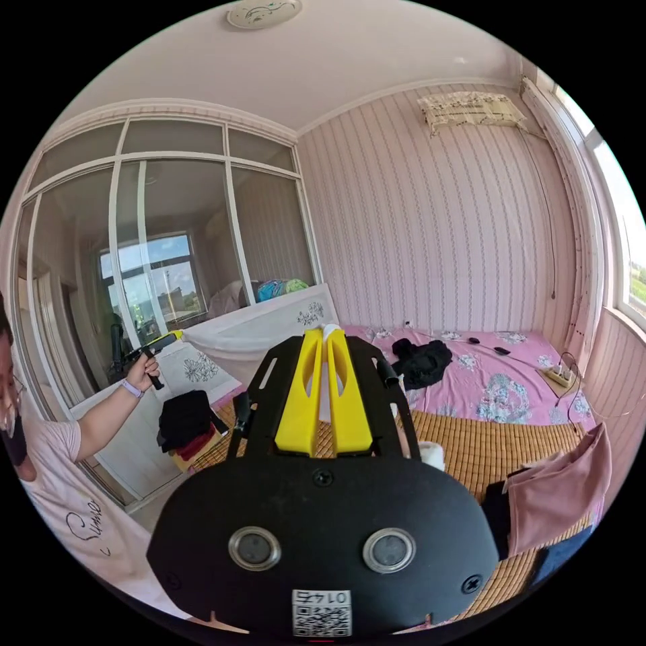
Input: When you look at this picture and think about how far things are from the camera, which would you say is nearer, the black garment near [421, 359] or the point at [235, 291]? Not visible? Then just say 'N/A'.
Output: The black garment near [421, 359].
